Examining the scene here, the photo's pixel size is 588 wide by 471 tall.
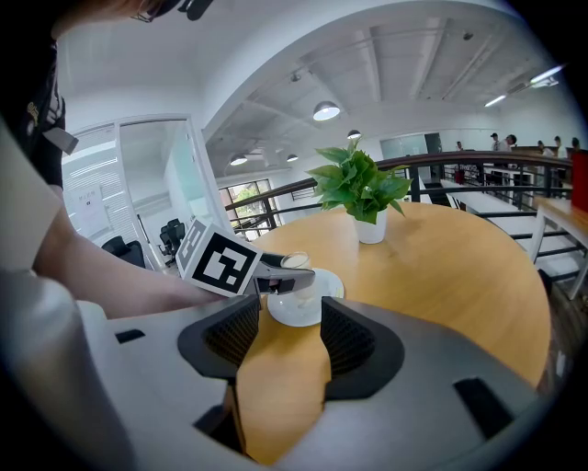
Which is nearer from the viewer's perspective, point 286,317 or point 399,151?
point 286,317

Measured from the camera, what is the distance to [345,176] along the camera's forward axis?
271mm

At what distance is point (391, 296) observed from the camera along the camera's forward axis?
198 mm

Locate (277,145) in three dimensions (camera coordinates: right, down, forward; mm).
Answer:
(-612, -3464, 5072)

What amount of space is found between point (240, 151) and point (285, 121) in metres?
1.970

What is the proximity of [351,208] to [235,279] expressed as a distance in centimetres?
28.9

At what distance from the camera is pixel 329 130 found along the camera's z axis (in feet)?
16.909

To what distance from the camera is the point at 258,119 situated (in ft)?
11.689

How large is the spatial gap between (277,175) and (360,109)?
4.641m

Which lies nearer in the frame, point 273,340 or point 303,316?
point 273,340

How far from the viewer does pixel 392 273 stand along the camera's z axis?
244 millimetres

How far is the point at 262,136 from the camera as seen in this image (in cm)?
461.7

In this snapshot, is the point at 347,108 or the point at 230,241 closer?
the point at 230,241

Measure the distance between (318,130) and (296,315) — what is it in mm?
7000

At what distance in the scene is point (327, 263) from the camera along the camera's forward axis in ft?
1.156

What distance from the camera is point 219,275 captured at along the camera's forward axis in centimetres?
12.8

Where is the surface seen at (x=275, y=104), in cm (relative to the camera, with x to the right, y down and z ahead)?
(-51.6, -366.4, 315.5)
